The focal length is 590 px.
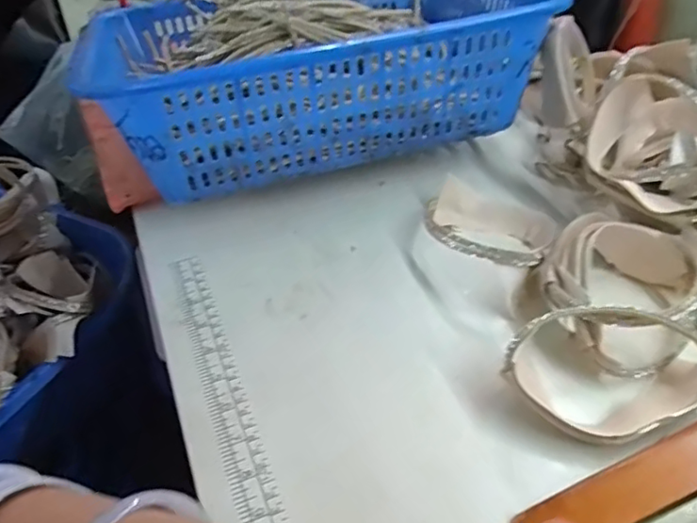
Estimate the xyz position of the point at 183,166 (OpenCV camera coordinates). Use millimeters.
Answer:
(-129, -74, 463)

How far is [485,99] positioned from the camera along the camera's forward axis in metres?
0.50

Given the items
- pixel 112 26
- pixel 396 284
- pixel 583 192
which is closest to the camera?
pixel 396 284

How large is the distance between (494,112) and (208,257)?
0.28 meters

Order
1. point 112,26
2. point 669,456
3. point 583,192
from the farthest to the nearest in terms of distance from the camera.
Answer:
point 112,26 > point 583,192 > point 669,456

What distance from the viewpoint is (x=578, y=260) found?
1.320ft

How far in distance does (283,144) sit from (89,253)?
349 mm

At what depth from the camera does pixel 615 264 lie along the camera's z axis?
456mm

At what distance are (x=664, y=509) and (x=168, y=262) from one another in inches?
15.24

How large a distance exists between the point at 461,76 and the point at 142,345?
386 millimetres

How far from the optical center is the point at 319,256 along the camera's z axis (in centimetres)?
47.6

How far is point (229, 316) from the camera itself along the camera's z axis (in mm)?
440

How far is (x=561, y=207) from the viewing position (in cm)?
53.2

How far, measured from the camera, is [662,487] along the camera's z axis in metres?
0.33

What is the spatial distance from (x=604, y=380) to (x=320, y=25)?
1.225ft

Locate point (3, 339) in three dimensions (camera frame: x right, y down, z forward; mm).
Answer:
(-314, 71, 537)

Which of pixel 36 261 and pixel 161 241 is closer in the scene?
pixel 161 241

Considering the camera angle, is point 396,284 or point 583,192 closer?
point 396,284

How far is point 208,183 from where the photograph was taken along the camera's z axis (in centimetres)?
48.4

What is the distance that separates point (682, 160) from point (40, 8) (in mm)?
828

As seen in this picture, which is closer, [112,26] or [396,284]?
[396,284]

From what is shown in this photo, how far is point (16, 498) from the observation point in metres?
0.24

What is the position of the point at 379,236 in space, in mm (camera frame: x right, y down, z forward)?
(26, -22, 501)
